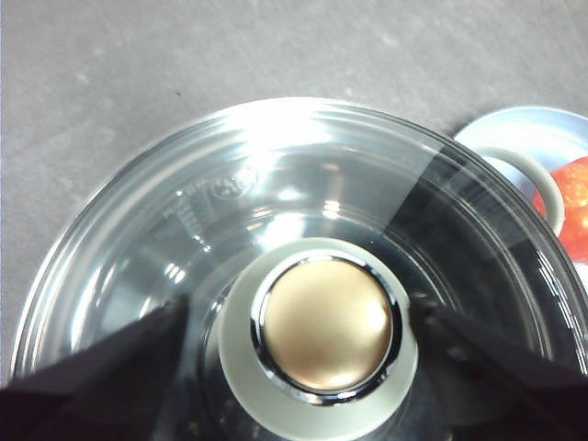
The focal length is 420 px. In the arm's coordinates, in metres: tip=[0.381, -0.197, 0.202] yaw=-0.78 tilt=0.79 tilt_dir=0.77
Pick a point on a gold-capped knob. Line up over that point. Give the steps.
Gold-capped knob: at (323, 322)
Where the gripper would land: (300, 305)
Offset right in the picture ≈ 0.006 m
Offset up in the picture ≈ -0.005 m
Picture right, in the arm's axes = (cos(yaw), sin(yaw)) = (cos(-0.78), sin(-0.78)) = (0.711, -0.703)
Picture up, in the arm's axes = (-sin(yaw), cos(yaw)) = (0.703, 0.711)
Move = offset right · picture right + offset up · picture up = 0.006 · (0.711, -0.703) + (-0.005) · (0.703, 0.711) = (0.001, -0.008) m
Target = tip + move = (0.381, -0.197) + (0.001, -0.008) = (0.382, -0.205) m
Distance to move = √(0.001² + (-0.008)²) = 0.008 m
Lined up to begin with (within 0.02 m)? 0.008 < 0.02, so yes
